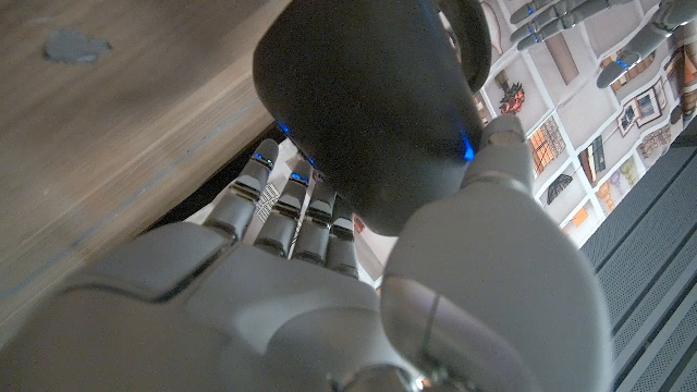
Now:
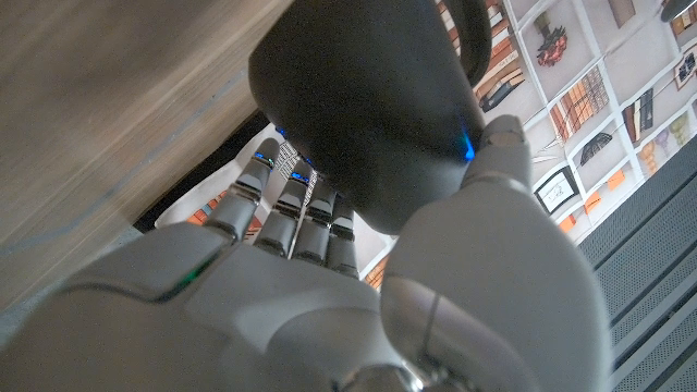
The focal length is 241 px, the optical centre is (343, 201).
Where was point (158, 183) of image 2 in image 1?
[128, 230]
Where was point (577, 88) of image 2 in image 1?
[537, 135]
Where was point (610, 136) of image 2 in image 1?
[570, 177]
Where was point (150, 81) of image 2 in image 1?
[120, 148]
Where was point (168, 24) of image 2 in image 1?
[139, 103]
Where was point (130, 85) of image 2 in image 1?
[97, 154]
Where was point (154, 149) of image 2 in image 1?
[123, 202]
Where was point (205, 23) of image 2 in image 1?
[179, 96]
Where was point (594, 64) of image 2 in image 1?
[549, 115]
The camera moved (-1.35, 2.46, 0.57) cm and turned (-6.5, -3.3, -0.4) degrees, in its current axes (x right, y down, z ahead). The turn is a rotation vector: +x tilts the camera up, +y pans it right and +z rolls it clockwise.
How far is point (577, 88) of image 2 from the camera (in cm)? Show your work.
Match in image 1: (537, 135)
Lens distortion: small, but non-square pixels can throw off triangulation
Depth ≈ 62.9 cm
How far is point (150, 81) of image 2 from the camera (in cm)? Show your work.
Match in image 1: (120, 148)
Lens distortion: small, but non-square pixels can throw off triangulation
Depth ≈ 18.4 cm
